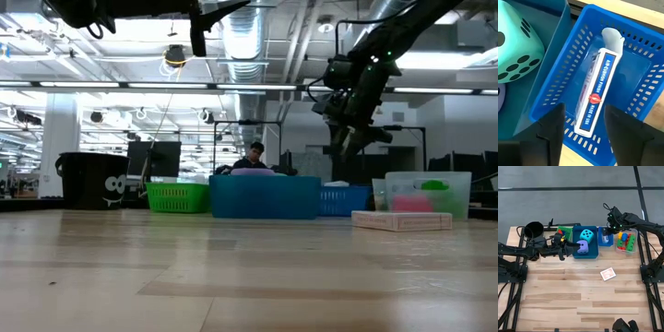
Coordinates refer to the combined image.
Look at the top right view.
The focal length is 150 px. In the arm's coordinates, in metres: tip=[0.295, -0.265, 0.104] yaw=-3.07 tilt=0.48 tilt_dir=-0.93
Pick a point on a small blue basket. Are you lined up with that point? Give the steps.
Small blue basket: pixel (654, 69)
Where the gripper would land: (598, 99)
Error right in the picture ≈ 0.068 m
Error up in the picture ≈ 0.039 m
Picture right, in the arm's axes = (cos(yaw), sin(yaw)) = (cos(-3.07), sin(-3.07)) = (-0.997, -0.072)
Picture up, in the arm's axes = (-sin(yaw), cos(yaw)) = (0.072, -0.997)
Move = error right × picture right + error up × picture up = 0.068 × (-0.997, -0.072) + 0.039 × (0.072, -0.997) = (-0.065, -0.044) m
Target = tip + move = (0.295, -0.265) + (-0.065, -0.044) = (0.230, -0.309) m
Distance to move = √((-0.065)² + (-0.044)²) = 0.078 m
Lined up (within 0.02 m)? 0.078 ≥ 0.02, so no
